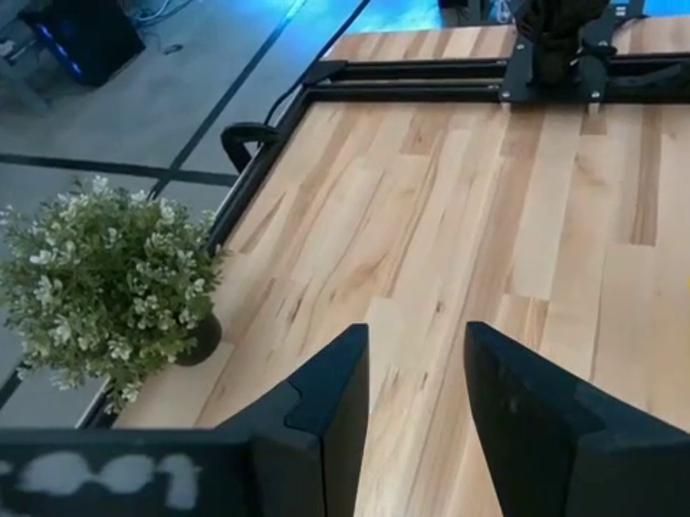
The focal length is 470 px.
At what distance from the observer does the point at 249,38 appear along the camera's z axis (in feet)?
9.70

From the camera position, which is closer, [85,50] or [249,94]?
[249,94]

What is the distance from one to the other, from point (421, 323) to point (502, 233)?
0.14 meters

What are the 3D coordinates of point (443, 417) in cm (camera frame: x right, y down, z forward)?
(8.7, 14.0, 40.1)

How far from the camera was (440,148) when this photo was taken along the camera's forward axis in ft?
1.98

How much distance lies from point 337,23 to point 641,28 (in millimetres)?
2428

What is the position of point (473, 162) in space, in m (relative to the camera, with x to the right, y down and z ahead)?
(0.161, -0.119, 0.571)

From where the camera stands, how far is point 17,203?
257.9 cm

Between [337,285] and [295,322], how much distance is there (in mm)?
61

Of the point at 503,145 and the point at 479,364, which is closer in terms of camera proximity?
the point at 479,364

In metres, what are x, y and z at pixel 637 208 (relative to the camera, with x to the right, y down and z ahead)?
(0.304, -0.052, 0.461)

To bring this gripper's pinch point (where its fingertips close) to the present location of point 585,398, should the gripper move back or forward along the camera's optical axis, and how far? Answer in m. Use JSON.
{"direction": "back", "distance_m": 0.042}

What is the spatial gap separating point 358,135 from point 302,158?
8.7 centimetres

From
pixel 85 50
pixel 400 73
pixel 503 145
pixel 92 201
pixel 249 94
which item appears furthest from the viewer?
pixel 85 50

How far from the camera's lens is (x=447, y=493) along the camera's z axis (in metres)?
0.36

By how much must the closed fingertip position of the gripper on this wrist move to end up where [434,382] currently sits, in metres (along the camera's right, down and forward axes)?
(0.065, 0.094, 0.314)

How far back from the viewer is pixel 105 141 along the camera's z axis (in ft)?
8.85

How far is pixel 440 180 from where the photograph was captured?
56.9cm

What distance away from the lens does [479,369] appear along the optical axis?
92 mm

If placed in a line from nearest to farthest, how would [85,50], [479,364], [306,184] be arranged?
[479,364] < [306,184] < [85,50]

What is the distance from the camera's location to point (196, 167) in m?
2.29

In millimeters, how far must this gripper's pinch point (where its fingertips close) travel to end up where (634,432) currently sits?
55

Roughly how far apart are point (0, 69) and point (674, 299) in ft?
11.95

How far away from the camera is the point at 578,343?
15.76 inches

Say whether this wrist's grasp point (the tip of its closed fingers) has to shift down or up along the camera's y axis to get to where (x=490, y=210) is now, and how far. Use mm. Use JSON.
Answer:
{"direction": "up", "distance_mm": 75}

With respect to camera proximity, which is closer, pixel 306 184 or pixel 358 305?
pixel 358 305

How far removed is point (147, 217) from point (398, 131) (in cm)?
37.4
